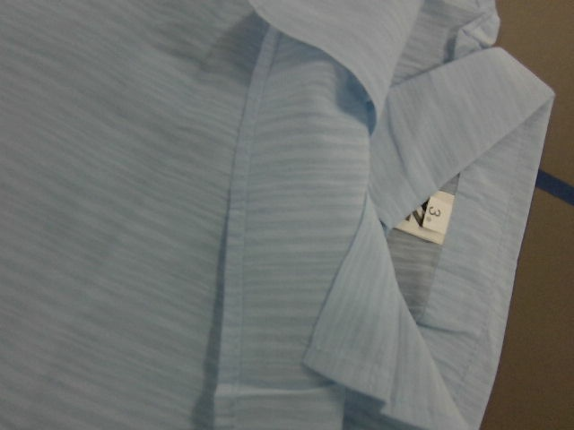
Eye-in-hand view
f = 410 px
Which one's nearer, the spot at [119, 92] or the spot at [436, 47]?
the spot at [119, 92]

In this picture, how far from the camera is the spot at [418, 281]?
~7.1 inches

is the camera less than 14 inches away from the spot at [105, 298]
yes

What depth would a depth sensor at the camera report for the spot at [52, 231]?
~5.8 inches

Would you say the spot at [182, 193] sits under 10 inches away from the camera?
yes

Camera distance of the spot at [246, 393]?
~5.9 inches

